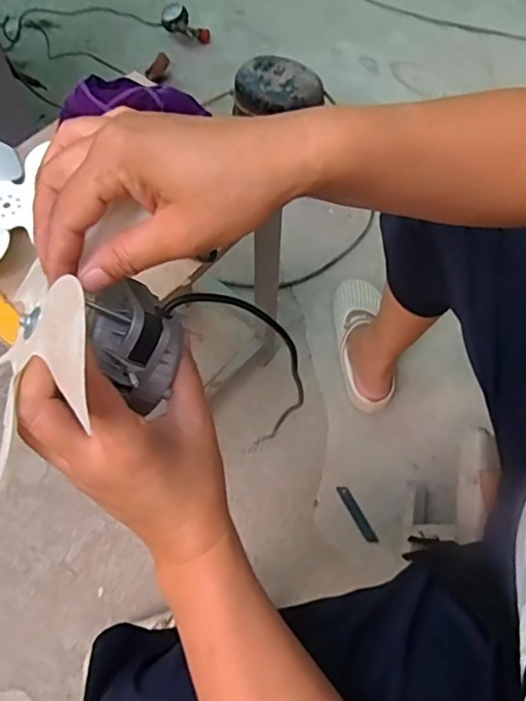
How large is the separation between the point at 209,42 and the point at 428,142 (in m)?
1.282

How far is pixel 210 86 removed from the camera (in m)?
1.318

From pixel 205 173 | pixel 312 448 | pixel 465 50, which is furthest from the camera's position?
pixel 465 50

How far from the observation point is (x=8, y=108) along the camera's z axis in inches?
47.50

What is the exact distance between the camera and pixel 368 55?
1.345 metres

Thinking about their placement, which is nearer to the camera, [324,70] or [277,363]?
[277,363]

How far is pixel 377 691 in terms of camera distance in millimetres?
392

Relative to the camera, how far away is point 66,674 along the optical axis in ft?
2.574

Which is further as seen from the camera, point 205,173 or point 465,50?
point 465,50

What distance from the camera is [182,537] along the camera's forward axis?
0.315 meters

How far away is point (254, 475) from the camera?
891mm

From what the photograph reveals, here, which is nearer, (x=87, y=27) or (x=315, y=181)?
(x=315, y=181)

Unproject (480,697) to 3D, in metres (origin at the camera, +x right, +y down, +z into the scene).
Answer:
(0.154, 0.244, 0.388)

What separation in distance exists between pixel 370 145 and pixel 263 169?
0.058m

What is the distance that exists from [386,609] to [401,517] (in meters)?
0.449

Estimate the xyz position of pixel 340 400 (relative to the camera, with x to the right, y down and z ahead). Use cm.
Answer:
(13.1, 8.5, 93.3)

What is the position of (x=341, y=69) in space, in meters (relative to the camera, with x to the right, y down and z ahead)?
(0.195, -0.691, 1.344)

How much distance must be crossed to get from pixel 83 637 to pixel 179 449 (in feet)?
2.092

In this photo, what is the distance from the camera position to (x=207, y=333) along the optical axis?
1004 millimetres

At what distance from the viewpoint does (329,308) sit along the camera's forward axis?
999 millimetres

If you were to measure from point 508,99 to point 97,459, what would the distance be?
305 mm

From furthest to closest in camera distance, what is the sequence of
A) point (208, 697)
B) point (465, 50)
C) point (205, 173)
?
point (465, 50) → point (208, 697) → point (205, 173)

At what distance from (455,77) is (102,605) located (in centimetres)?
134.3
